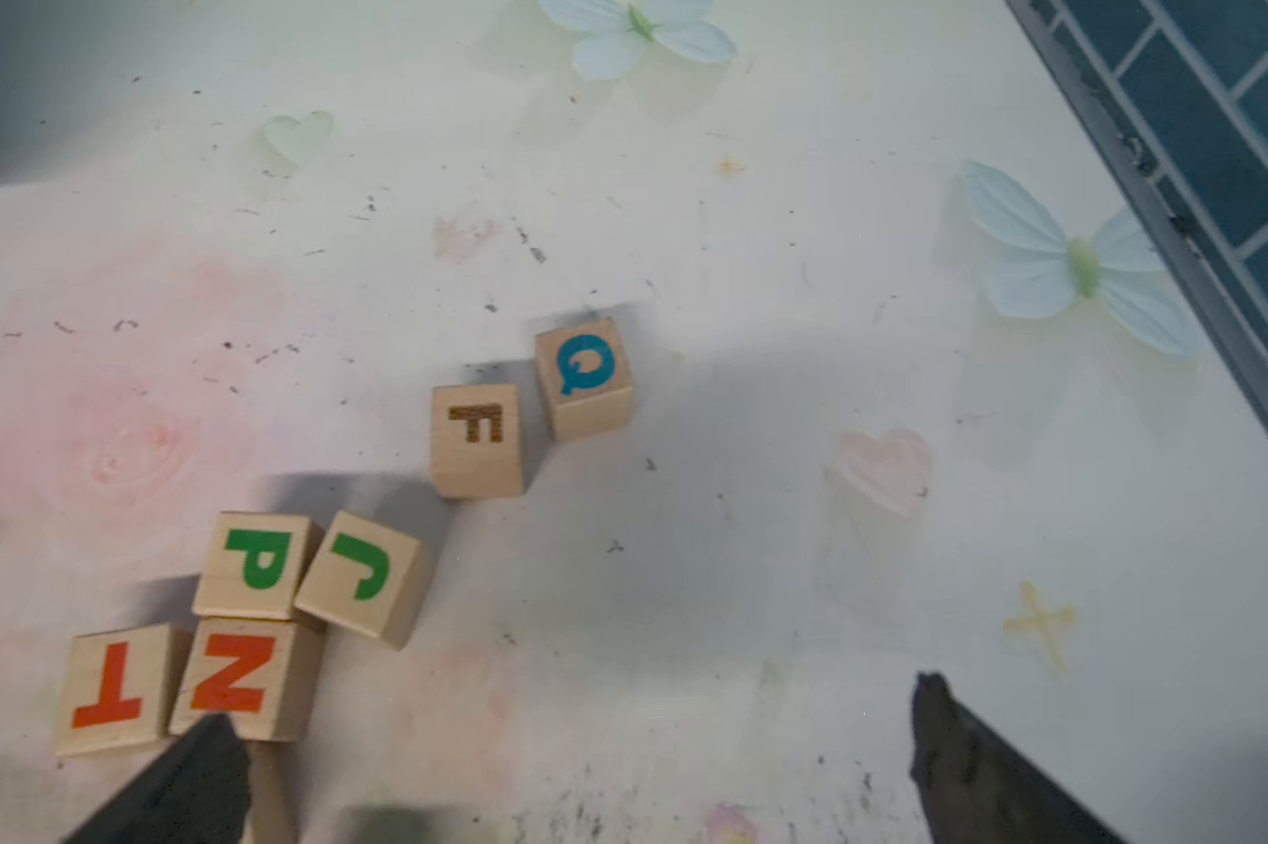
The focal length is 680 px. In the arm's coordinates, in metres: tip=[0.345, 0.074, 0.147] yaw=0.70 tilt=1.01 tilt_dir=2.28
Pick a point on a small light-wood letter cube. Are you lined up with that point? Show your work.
Small light-wood letter cube: pixel (474, 413)
Going straight down, the gripper lands at: (562, 759)
Gap right in the picture ≈ -0.030 m
Gap up in the picture ≈ 0.095 m
Picture right, in the arm's axes = (cos(yaw), sin(yaw)) = (cos(0.70), sin(0.70)) = (0.765, 0.644)
Picture up, in the arm's axes = (-sin(yaw), cos(yaw)) = (-0.644, 0.765)
Move = gap right × picture right + gap up × picture up = -0.030 × (0.765, 0.644) + 0.095 × (-0.644, 0.765) = (-0.084, 0.053) m
Target = tip + move = (0.345, 0.074) + (-0.084, 0.053) = (0.261, 0.127) m
Length of the move = √((-0.084)² + 0.053²) = 0.099 m
Lined up (within 0.02 m)? 0.099 ≥ 0.02, so no
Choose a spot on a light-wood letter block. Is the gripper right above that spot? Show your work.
Light-wood letter block: pixel (124, 669)
Going straight down, the gripper lands at: (562, 759)
Gap right in the picture ≈ -0.126 m
Gap up in the picture ≈ 0.018 m
Picture right, in the arm's axes = (cos(yaw), sin(yaw)) = (cos(0.70), sin(0.70)) = (0.765, 0.644)
Picture up, in the arm's axes = (-sin(yaw), cos(yaw)) = (-0.644, 0.765)
Move = gap right × picture right + gap up × picture up = -0.126 × (0.765, 0.644) + 0.018 × (-0.644, 0.765) = (-0.108, -0.067) m
Target = tip + move = (0.345, 0.074) + (-0.108, -0.067) = (0.237, 0.007) m
Length of the move = √((-0.108)² + (-0.067)²) = 0.127 m
Lined up (within 0.02 m)? 0.127 ≥ 0.02, so no
